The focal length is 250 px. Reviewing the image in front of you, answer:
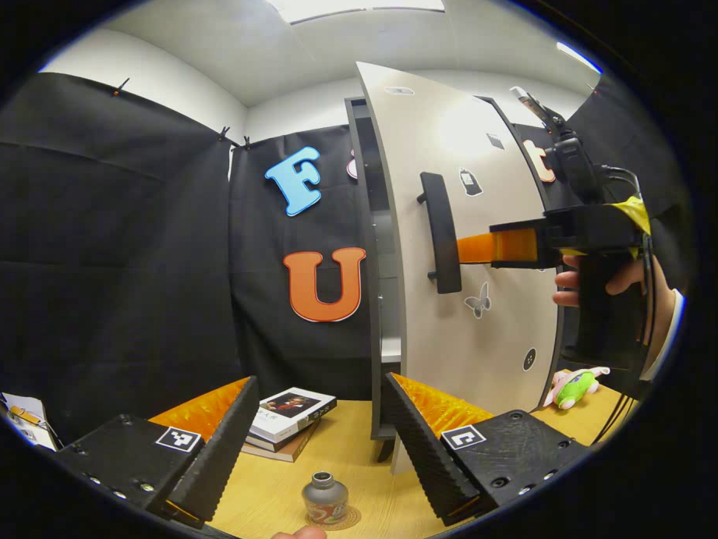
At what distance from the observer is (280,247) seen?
3.071 feet

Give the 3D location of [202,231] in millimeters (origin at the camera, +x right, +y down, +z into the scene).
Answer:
(-610, -173, 831)

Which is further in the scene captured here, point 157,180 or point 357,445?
point 157,180

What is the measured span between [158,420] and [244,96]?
273.7cm

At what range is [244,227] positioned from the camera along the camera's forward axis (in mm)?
961

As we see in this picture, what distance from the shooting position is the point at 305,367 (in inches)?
32.97

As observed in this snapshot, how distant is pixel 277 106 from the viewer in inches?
66.43

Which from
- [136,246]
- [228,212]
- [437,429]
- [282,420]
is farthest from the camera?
[228,212]

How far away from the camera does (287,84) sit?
1.616 meters

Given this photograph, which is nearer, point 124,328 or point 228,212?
point 124,328

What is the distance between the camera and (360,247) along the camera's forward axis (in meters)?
0.883

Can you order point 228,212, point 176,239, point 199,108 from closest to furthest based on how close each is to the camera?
point 176,239
point 228,212
point 199,108

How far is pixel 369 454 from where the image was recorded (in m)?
0.454

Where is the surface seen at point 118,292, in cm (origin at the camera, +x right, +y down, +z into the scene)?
(-74.1, 8.5, 50.6)

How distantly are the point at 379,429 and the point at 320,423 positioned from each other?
0.329 m

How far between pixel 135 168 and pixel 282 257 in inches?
28.14

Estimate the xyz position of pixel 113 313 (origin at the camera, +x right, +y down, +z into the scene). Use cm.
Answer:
(-74.9, 16.4, 47.8)

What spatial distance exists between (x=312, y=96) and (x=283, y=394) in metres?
2.322

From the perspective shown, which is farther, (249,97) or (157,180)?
(249,97)

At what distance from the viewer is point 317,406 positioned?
1.791 ft

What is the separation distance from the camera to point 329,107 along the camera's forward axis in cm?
156.3

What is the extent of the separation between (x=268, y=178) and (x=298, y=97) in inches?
54.27

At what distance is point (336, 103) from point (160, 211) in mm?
1638
